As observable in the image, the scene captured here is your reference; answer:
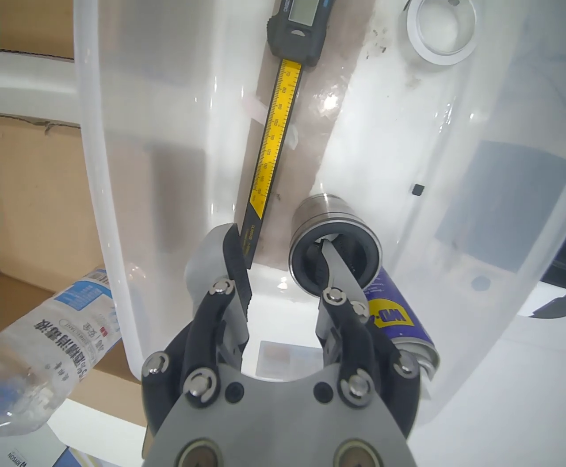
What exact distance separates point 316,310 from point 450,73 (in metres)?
0.218

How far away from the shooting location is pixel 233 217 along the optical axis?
18.7 cm

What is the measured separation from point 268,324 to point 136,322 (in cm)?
14.1

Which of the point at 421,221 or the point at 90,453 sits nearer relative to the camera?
the point at 421,221

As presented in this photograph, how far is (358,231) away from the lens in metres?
0.120

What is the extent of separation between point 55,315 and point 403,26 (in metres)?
0.304

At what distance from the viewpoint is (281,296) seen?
0.215 metres

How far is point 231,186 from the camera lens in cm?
17.7

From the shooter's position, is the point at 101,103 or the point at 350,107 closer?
the point at 101,103

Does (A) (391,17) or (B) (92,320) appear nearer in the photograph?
(A) (391,17)

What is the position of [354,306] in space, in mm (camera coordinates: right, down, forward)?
(31, 27, 88)

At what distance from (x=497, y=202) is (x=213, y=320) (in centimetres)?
22.4

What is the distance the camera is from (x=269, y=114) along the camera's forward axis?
0.477 feet

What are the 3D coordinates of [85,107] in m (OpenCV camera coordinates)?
(-0.072, -0.050, 0.073)

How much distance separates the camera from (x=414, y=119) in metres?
0.145

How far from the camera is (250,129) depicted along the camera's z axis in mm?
158

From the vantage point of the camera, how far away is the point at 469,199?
0.160 m

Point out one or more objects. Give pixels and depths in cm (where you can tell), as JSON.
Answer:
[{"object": "caliper", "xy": [274, 146], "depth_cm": 15.3}, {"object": "bearing", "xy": [323, 212], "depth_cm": 13.0}, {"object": "clear bin", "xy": [97, 177]}]
